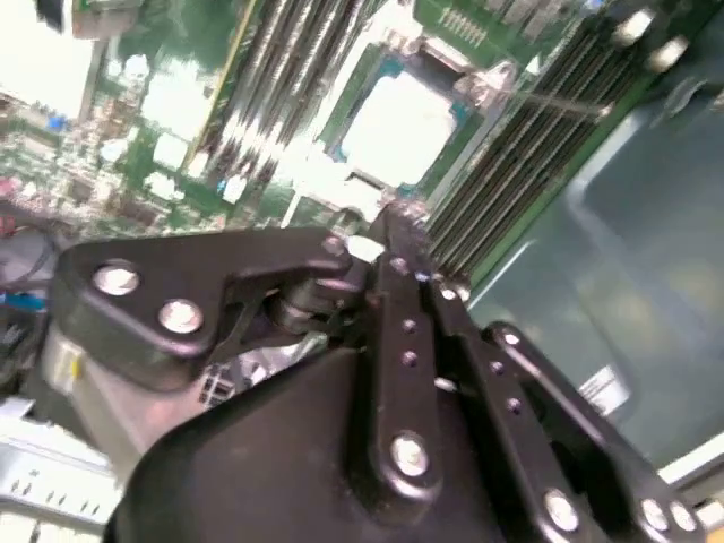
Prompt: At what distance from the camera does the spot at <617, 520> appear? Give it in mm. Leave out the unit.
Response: 79

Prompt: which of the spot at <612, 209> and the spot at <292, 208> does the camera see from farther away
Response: spot at <292, 208>

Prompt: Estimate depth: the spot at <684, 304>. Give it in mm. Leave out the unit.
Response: 150

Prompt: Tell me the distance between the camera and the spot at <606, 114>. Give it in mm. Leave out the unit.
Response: 213

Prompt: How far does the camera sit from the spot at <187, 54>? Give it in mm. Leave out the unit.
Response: 203

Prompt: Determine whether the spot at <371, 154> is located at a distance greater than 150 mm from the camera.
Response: Yes.

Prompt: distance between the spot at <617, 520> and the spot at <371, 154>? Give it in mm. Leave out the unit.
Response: 177

